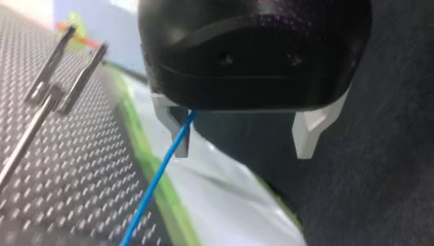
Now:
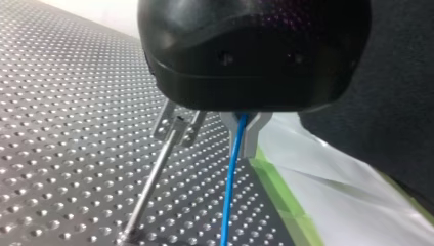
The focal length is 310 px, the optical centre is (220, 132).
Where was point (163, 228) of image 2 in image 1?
[29, 204]
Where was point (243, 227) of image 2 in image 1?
[119, 209]
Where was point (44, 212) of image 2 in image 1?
out of view
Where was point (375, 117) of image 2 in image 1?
[254, 126]
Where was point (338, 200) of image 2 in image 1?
[215, 193]
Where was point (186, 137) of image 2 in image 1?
[63, 106]
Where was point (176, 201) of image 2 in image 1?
[48, 181]
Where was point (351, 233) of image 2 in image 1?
[222, 220]
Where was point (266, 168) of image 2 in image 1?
[151, 160]
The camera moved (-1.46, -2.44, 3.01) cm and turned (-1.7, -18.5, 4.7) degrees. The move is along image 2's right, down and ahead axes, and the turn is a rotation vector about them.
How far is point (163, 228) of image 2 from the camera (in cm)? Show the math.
In image 1: (29, 204)
Lens distortion: small
With the camera's turn undone = (29, 204) rotated by (1.7, 18.5, -4.7) degrees = (153, 196)
Shift in y = 196 − 228 = -32 px
Pixels from centre = 196 − 132 = 64 px
Depth = (focal length × move down − pixels from centre × move ahead) ÷ shift = (310 × (-2.44) − 64 × 3.01) ÷ (-32) = (-756.4 − 192.64) ÷ (-32) = -949.04 ÷ (-32) = 29.7 cm
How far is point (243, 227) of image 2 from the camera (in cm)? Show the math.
In image 1: (119, 209)
Lens distortion: small
With the camera's turn undone = (119, 209) rotated by (1.7, 18.5, -4.7) degrees = (229, 200)
Shift in y = 200 − 227 = -27 px
Pixels from centre = 200 − 132 = 68 px
Depth = (focal length × move down − pixels from centre × move ahead) ÷ shift = (310 × (-2.44) − 68 × 3.01) ÷ (-27) = (-756.4 − 204.68) ÷ (-27) = -961.08 ÷ (-27) = 35.6 cm
